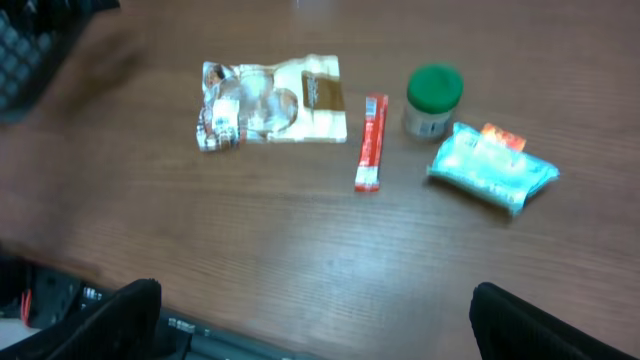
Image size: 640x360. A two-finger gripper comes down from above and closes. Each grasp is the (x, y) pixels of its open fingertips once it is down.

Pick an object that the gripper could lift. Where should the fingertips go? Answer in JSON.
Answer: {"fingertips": [[399, 93], [465, 106]]}

